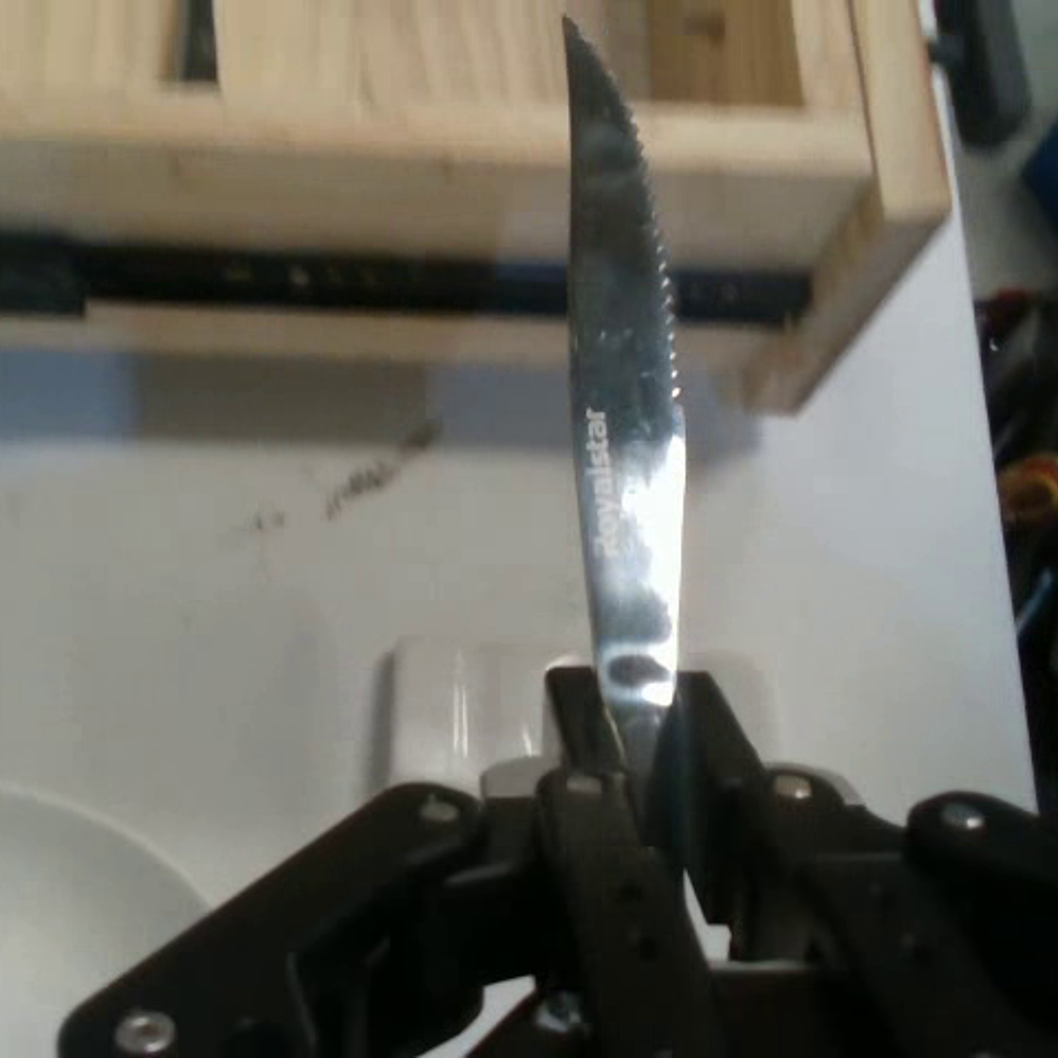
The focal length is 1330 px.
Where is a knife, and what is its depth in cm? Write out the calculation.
Position in the image: (624, 419)
Edge pixels: (572, 407), (680, 400)
Size in the image = √((680 - 572)² + (407 - 400)²) = 108 px
True size ≈ 1.4 cm
Distance from the camera = focal length × true size / size in the image = 1330 × 1.4 / 108 = 17.2 cm
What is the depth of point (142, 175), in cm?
30.2
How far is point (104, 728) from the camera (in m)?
0.36
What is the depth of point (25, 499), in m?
0.38
